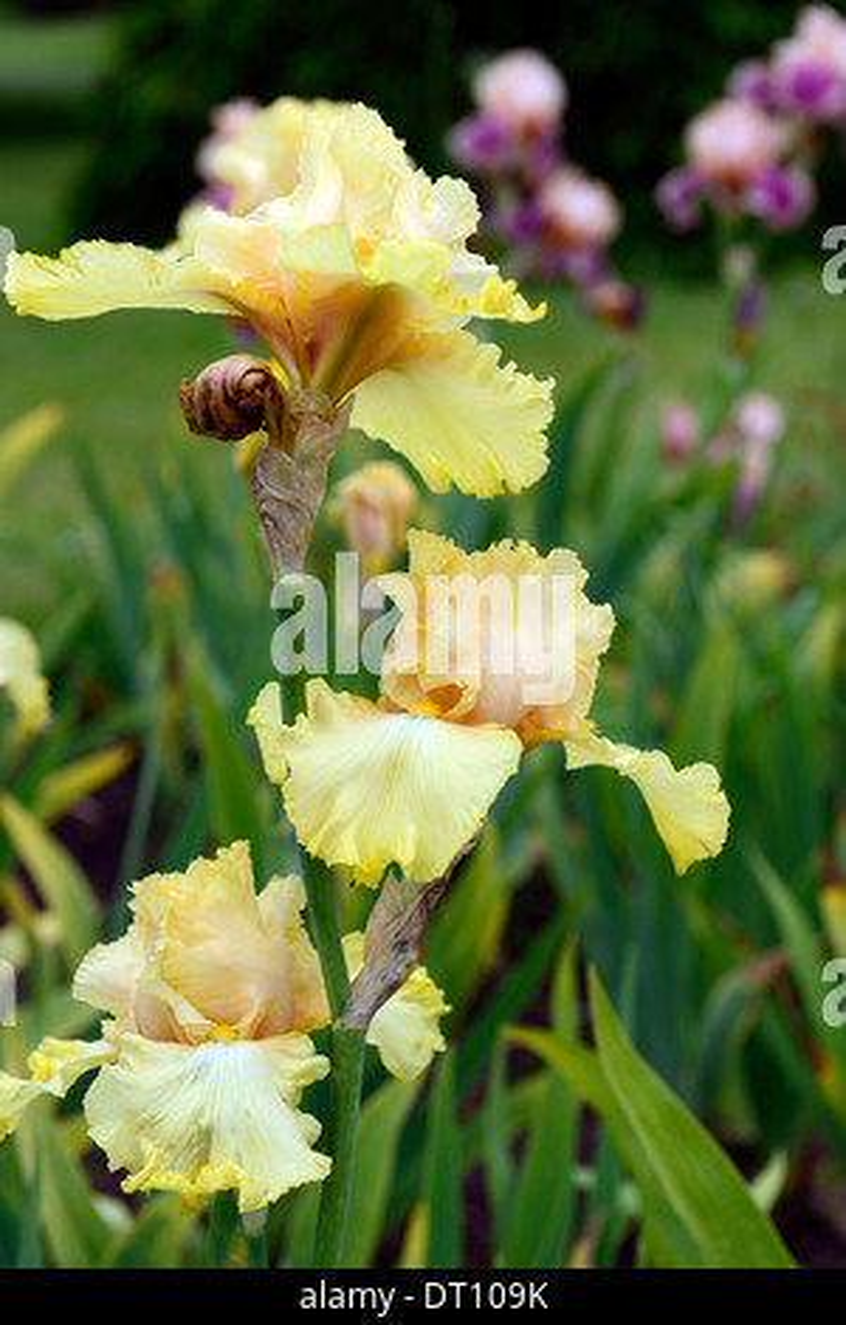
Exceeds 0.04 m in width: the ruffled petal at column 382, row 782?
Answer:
Yep.
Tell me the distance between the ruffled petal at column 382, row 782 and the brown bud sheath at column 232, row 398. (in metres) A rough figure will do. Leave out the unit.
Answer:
0.13
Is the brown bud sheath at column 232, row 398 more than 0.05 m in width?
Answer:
Nope.
